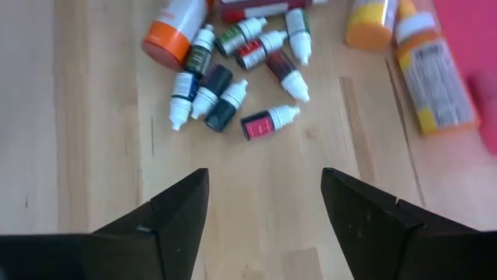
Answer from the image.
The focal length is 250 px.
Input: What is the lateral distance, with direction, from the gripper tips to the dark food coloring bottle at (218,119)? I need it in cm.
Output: Around 3.3 cm to the left.
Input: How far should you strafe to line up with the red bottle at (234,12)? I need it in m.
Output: Just about 0.022 m to the left.
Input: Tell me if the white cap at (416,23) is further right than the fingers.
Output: yes
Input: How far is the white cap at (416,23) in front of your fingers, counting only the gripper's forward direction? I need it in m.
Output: 0.122 m along the approach axis.
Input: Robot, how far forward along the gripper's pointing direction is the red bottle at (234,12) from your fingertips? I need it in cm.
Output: Close to 14.7 cm.
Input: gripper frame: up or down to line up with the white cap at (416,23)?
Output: Shift up.
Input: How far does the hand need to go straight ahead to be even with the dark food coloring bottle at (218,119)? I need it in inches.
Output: Still 3.8 in.
